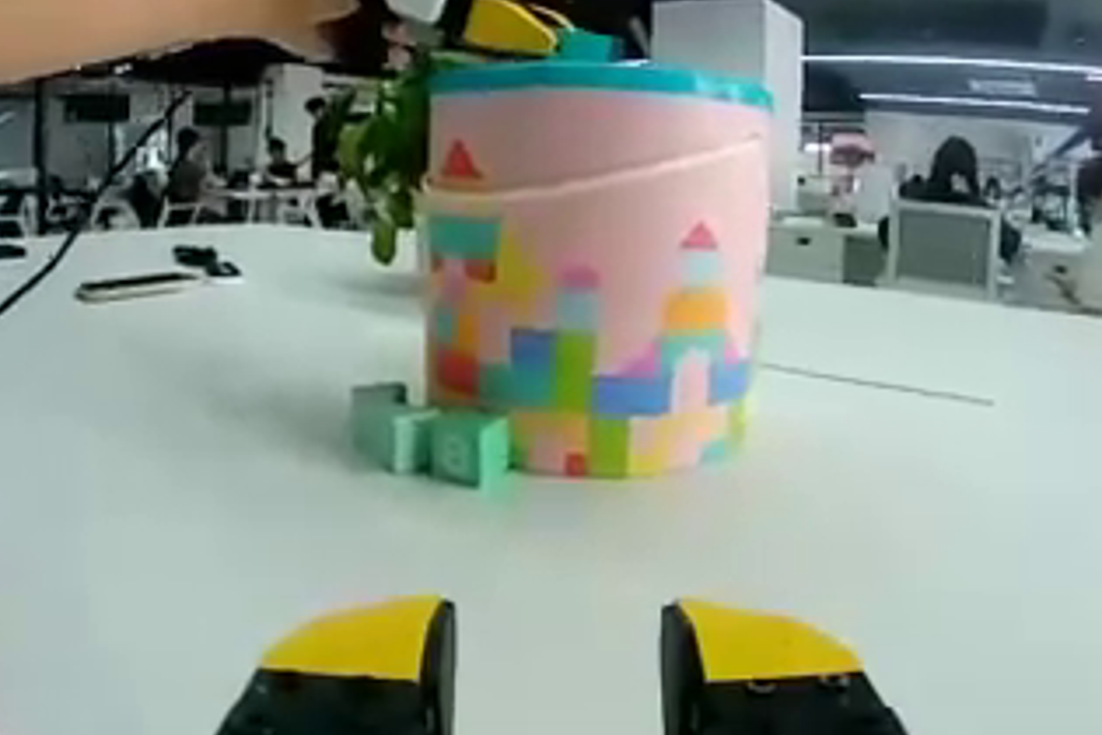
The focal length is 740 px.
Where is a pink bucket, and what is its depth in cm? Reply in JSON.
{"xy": [589, 295], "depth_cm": 34.6}
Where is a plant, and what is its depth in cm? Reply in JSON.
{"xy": [383, 162], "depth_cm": 85.0}
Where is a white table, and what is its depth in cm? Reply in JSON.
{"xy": [1100, 575], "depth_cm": 21.8}
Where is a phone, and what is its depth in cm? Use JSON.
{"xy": [131, 288], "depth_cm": 81.1}
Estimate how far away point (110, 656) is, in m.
0.180
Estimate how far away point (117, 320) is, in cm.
67.8
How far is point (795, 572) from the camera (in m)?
0.260
